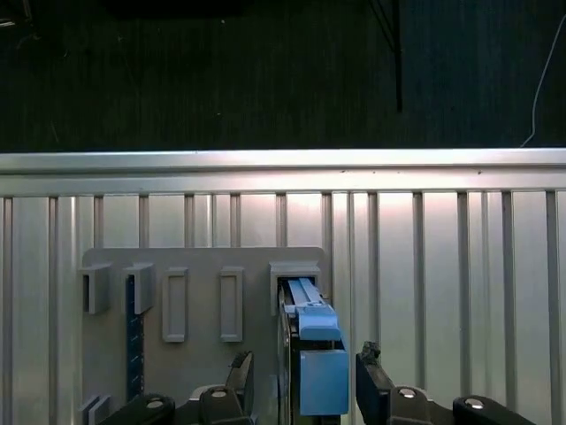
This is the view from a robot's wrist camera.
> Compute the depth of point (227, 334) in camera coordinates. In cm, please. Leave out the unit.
28.5
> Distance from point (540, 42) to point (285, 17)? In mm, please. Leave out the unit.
856
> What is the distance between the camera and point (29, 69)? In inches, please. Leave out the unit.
43.9
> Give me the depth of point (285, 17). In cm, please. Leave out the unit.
112.7
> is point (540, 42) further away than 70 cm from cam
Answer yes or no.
Yes
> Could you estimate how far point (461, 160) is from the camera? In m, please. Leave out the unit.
0.304
